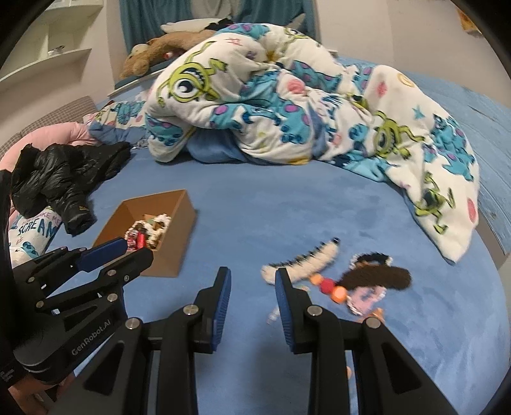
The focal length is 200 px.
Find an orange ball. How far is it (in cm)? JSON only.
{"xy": [339, 293], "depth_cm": 25.4}
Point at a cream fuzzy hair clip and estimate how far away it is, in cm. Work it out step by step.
Position in the image: (302, 267)
Endpoints: (299, 255), (308, 277)
Size in the image = sqrt((308 - 299)^2 + (277 - 255)^2) = 24 px
Actual size: about 3.6 cm
Distance from the camera = focal length * actual size / size in the image = 200 * 3.6 / 24 = 30.0 cm
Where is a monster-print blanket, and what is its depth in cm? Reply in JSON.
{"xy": [268, 84], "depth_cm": 51.9}
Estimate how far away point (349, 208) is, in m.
0.41
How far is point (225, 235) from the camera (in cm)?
40.2
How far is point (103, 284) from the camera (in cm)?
9.3
